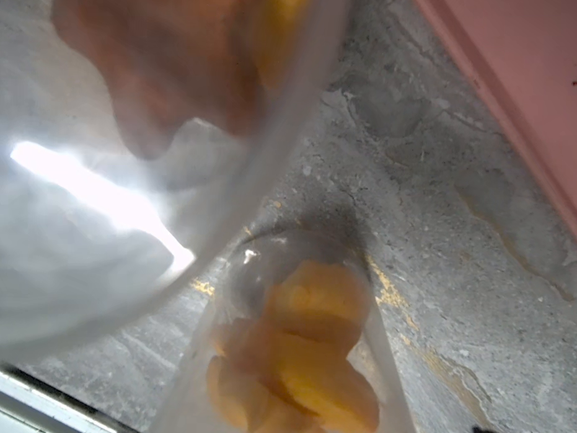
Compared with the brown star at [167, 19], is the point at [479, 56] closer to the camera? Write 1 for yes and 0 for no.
0
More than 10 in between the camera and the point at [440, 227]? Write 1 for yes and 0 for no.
0
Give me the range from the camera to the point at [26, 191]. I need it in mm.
Maybe 166 mm.
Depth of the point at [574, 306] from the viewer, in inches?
Close to 6.4 in.
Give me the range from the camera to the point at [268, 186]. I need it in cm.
It's roughly 15.8 cm from the lens.
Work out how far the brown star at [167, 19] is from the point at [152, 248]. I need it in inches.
Somewhere around 4.2 in.
